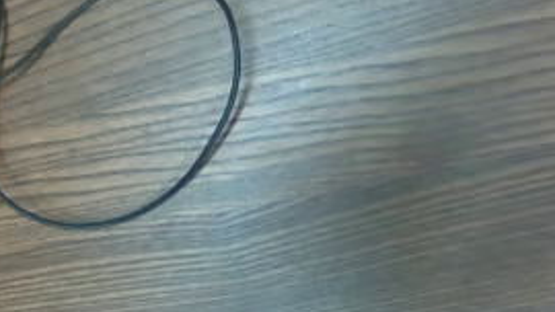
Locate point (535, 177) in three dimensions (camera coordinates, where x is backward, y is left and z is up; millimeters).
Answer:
(-373, -136, -11)

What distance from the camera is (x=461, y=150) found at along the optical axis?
375 mm

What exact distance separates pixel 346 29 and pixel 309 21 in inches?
0.83

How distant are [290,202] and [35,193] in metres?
0.15

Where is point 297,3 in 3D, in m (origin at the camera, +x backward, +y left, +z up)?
(-0.374, -0.010, 0.086)

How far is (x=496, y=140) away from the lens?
373 mm

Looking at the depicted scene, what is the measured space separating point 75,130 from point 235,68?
0.341 ft

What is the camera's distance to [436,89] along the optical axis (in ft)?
1.22

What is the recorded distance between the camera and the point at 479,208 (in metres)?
0.38

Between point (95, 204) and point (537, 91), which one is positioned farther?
point (95, 204)

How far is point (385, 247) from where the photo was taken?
0.38 metres

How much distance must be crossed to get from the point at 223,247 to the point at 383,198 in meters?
0.10

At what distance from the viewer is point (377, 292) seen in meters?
0.39

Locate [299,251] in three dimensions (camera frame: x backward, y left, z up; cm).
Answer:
(-38.7, -1.1, -5.4)

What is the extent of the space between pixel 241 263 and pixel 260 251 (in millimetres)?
13

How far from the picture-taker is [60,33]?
38.7 centimetres

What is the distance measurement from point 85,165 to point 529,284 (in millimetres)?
258

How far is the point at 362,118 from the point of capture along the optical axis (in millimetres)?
378

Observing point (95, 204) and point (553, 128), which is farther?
point (95, 204)

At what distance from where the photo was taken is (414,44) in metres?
0.37

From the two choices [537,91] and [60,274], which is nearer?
[537,91]
